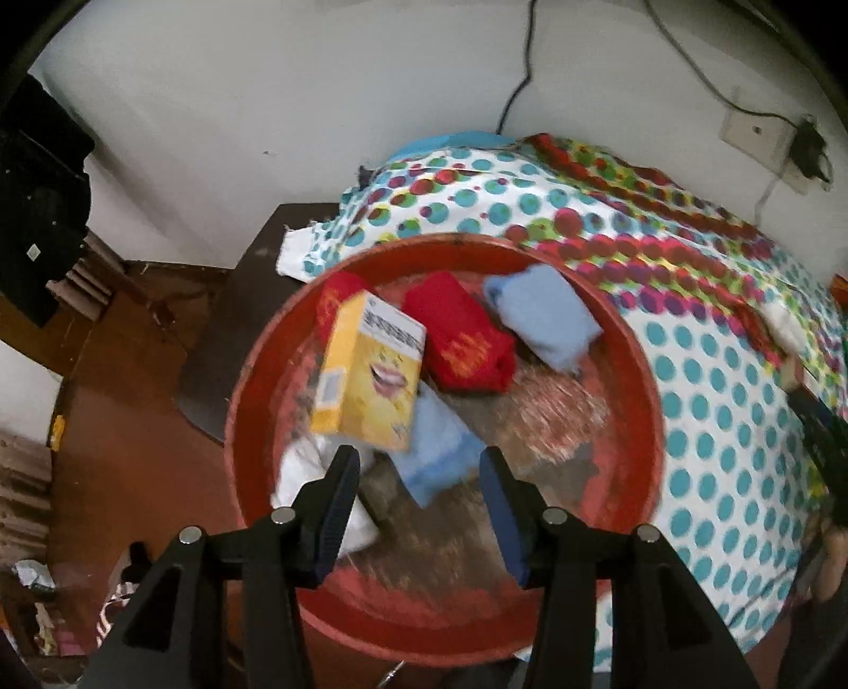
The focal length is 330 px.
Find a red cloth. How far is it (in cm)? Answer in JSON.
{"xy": [466, 352], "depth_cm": 21.5}
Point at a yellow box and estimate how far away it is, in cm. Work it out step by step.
Position in the image: (372, 360)
Edges: (324, 360), (418, 379)
Apparent span = √((418 - 324)² + (379 - 360)²) = 96 px
True span ≈ 5.8 cm
Distance = focal length × true span / apparent span = 330 × 5.8 / 96 = 19.9 cm
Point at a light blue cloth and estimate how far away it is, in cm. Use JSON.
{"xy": [534, 302], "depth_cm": 21.7}
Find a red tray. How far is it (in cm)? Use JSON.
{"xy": [619, 498], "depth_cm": 19.0}
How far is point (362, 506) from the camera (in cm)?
20.5
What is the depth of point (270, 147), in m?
0.471
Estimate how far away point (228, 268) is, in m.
1.078
